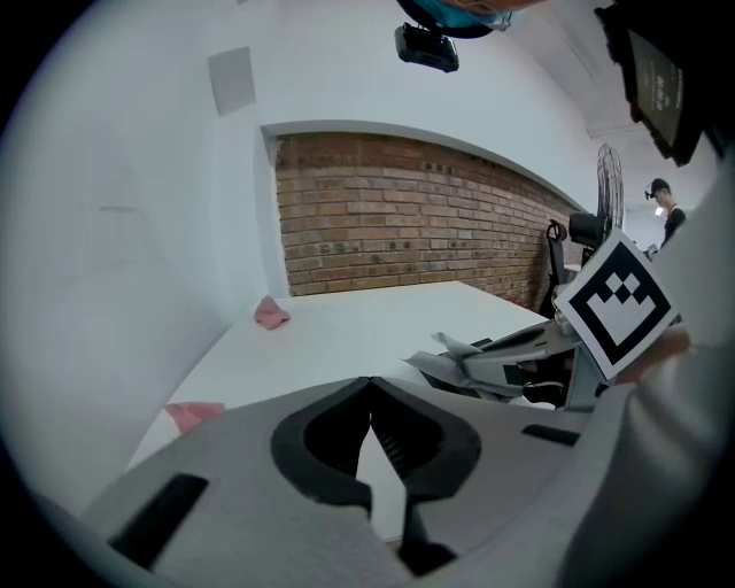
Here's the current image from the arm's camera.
1. How far is the spot at pixel (430, 335) beyond the spot at pixel (302, 386) as seen from the camera? Report lengths in centimeters.
11.0
2. How far off is the spot at pixel (434, 159) from the spot at pixel (384, 242)? Report lengths in centimeters.
53.6
3. Tell me the distance from the viewpoint to the spot at pixel (233, 312). Report lengths in centimeters.
52.5
4. distance from camera to the spot at pixel (384, 242)? Report lengths in centimeters.
80.6
